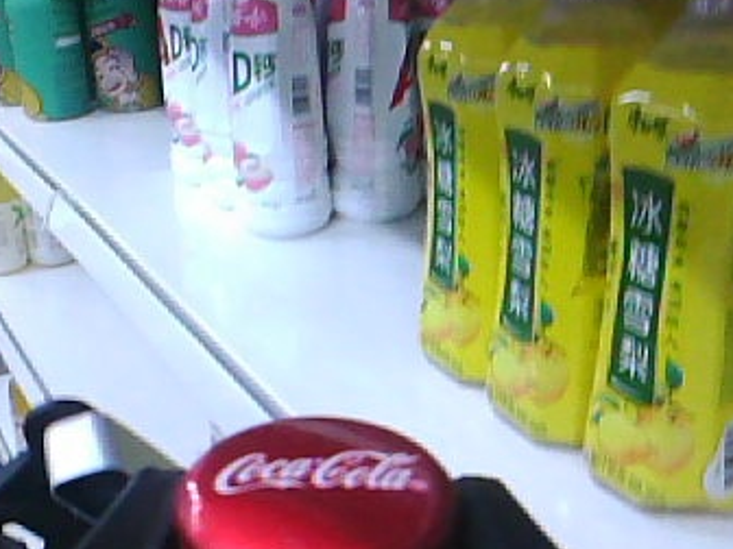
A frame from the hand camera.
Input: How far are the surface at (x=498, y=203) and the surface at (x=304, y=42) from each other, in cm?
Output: 24.5cm
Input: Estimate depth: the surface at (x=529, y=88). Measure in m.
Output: 0.413m
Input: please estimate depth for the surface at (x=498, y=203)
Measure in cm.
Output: 46.4cm
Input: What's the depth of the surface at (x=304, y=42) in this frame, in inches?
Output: 26.0in
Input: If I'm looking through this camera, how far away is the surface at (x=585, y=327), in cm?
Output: 43.4cm
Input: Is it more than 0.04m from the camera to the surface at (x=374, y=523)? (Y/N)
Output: Y
